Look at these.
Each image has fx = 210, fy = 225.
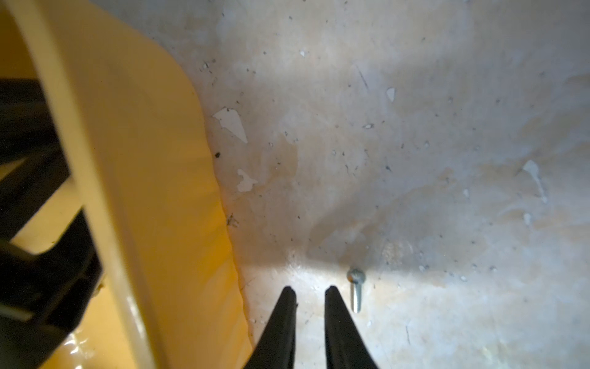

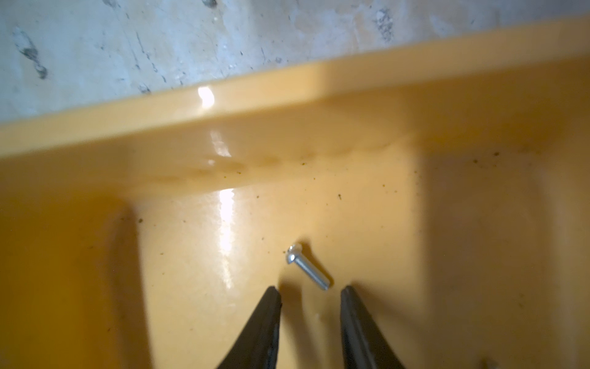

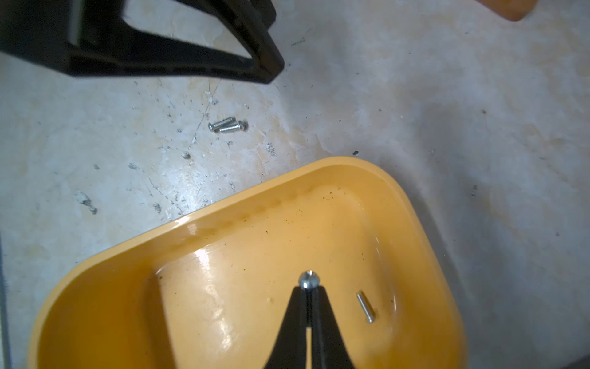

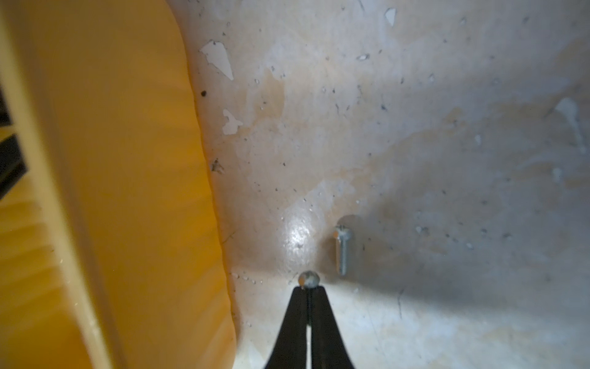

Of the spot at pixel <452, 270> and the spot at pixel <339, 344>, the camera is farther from the spot at pixel <452, 270>.
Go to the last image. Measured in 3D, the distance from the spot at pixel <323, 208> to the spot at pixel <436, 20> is 8 cm.
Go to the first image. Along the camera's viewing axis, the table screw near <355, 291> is 11 cm out.
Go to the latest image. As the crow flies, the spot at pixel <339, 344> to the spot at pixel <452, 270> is 6 cm.
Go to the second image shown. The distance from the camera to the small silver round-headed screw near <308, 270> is 9 cm.
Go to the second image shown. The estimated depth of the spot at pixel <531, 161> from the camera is 9 cm.
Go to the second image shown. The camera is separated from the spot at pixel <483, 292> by 9 cm.
